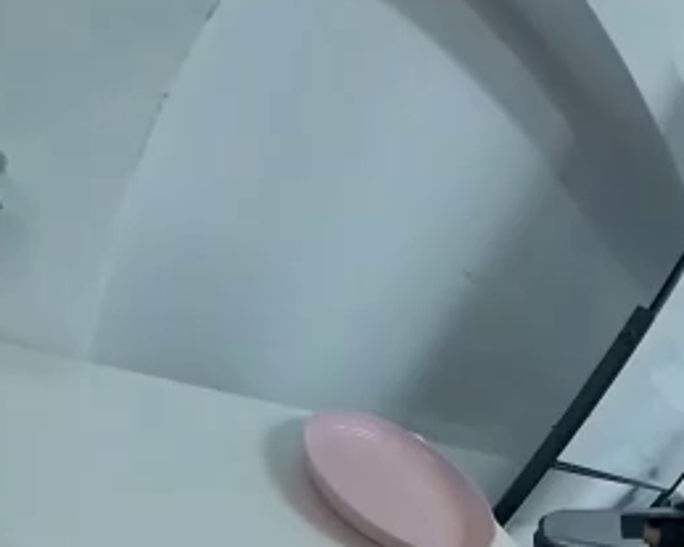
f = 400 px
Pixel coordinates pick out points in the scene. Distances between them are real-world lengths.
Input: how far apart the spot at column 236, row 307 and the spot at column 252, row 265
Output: 7.2 cm
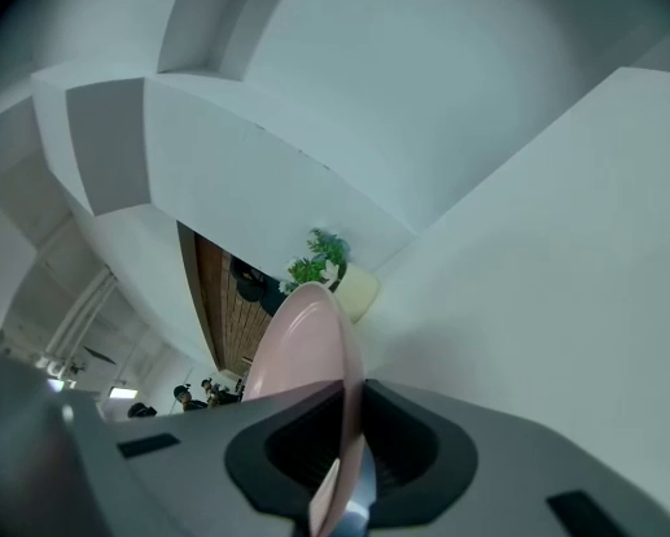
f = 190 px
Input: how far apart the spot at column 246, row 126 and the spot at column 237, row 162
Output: 8.1 cm
